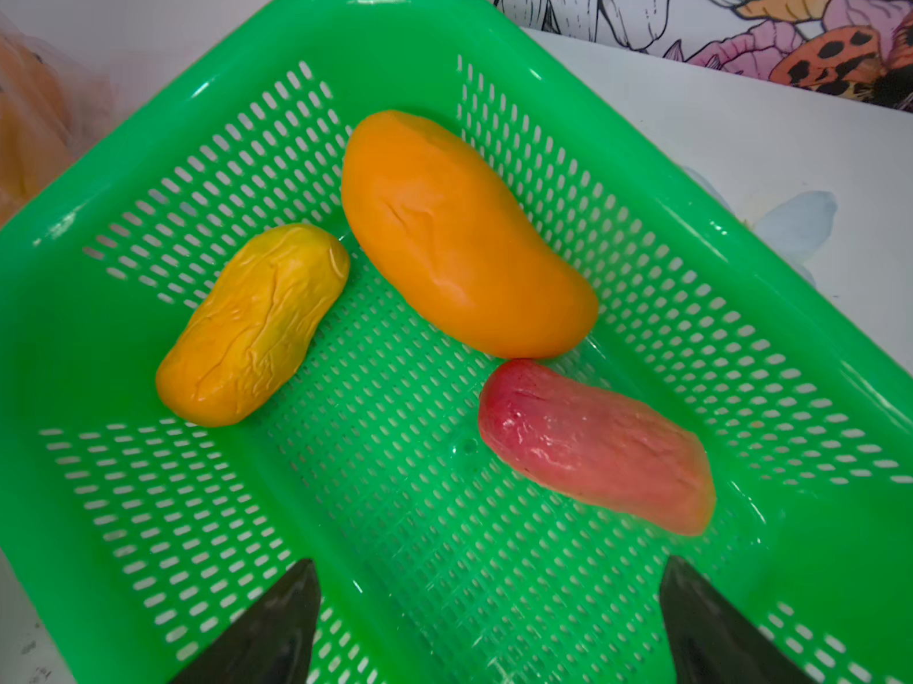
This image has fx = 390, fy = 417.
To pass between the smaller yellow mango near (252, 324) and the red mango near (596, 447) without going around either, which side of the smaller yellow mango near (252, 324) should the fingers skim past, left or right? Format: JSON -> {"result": "right"}
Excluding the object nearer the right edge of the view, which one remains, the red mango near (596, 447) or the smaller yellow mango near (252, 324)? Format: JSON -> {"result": "the smaller yellow mango"}
